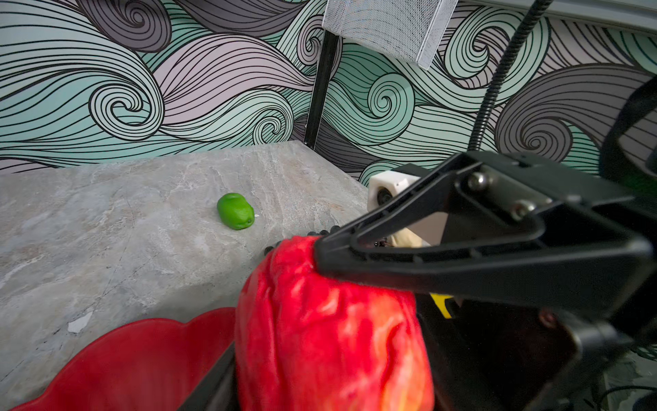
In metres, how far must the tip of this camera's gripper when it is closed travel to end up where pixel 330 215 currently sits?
0.387

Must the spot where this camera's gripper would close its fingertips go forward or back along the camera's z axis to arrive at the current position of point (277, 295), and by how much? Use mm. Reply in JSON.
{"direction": "back", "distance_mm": 22}

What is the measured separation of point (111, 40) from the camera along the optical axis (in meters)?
0.384

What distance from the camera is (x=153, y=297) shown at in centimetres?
27.0

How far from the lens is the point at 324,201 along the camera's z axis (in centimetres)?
51.6

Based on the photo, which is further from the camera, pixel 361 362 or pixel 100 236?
pixel 100 236

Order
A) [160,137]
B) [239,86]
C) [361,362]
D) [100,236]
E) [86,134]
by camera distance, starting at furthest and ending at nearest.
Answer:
[239,86], [160,137], [86,134], [100,236], [361,362]

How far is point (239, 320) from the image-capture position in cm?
7.5

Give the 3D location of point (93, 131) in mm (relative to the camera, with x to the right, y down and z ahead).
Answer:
(-421, -138, 423)

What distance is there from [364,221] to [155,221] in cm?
38.2

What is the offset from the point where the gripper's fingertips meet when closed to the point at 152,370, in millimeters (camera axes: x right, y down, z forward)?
(-146, 77, 104)

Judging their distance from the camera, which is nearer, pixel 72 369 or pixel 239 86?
pixel 72 369

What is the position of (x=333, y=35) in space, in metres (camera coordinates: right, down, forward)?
(0.027, -0.453, 0.634)

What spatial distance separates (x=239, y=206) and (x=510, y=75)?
1.775 feet

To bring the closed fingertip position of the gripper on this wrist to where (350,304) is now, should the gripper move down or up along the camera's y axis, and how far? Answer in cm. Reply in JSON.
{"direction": "up", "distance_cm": 2.5}

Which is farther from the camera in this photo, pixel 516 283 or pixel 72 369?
pixel 72 369

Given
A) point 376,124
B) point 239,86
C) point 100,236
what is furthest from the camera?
point 376,124

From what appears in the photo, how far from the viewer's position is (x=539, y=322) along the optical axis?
3.14 inches

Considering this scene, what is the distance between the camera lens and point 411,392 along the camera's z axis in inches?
2.28

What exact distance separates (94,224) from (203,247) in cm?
15.0

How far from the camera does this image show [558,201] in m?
0.067

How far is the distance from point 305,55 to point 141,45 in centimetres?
38.1

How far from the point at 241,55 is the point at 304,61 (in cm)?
18.9

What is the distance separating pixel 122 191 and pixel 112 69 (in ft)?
0.667

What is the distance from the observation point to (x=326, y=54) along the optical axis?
0.664 m

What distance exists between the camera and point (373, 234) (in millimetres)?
88

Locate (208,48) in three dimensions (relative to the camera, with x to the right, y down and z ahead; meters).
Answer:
(-0.241, -0.317, 0.481)
